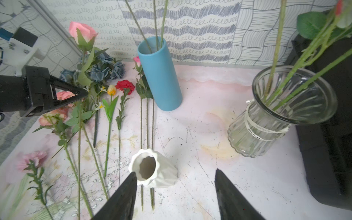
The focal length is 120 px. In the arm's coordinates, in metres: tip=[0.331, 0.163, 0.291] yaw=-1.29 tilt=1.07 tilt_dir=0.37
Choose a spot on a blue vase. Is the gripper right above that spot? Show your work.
Blue vase: at (160, 76)
Going straight down, the gripper lands at: (191, 191)
Offset right in the picture ≈ -0.056 m
Offset up in the picture ≈ 0.224 m
Picture right, in the arm's axes = (cos(yaw), sin(yaw)) = (cos(-1.29), sin(-1.29)) = (0.277, -0.961)
Picture up, in the arm's axes = (-sin(yaw), cos(yaw)) = (0.961, 0.277)
Move = offset right × picture right + offset up × picture up = -0.056 × (0.277, -0.961) + 0.224 × (0.961, 0.277) = (0.200, 0.116) m
Target = tip + move = (0.331, 0.163) + (0.200, 0.116) = (0.531, 0.279) m
Distance to move = √(0.200² + 0.116²) = 0.231 m
Lined up (within 0.02 m)? 0.231 ≥ 0.02, so no
